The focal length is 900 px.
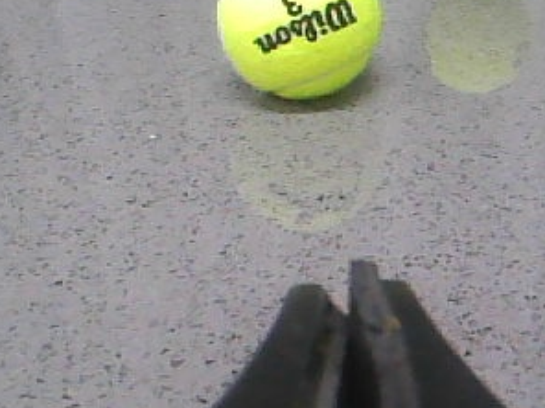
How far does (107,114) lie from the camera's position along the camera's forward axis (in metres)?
0.384

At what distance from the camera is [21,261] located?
0.939 feet

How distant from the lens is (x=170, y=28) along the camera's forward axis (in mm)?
485

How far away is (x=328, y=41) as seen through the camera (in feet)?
1.146

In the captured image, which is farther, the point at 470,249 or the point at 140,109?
the point at 140,109

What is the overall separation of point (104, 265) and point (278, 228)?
5.5 centimetres

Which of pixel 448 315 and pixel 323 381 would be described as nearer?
pixel 323 381

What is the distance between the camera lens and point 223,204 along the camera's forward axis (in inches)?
12.17

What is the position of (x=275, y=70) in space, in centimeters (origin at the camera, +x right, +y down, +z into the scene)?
(0.1, -5.3, 35.6)

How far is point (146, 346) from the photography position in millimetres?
244

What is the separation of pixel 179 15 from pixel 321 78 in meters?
0.169

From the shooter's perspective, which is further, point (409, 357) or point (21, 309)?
point (21, 309)

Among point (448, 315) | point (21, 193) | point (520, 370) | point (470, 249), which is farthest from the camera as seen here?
point (21, 193)

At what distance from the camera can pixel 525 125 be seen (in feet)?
1.145

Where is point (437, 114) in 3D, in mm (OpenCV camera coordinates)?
(67, -36, 363)

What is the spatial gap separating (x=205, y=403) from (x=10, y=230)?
0.113 meters

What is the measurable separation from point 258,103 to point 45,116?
0.291 feet

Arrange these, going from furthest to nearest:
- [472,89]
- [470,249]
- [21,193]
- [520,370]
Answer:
[472,89] > [21,193] > [470,249] > [520,370]

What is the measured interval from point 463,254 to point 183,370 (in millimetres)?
91

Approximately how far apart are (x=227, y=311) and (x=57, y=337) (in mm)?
45

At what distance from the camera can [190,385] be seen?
0.229 metres

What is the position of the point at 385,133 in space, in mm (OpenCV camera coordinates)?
(44, -28, 352)

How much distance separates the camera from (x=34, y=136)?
14.57 inches
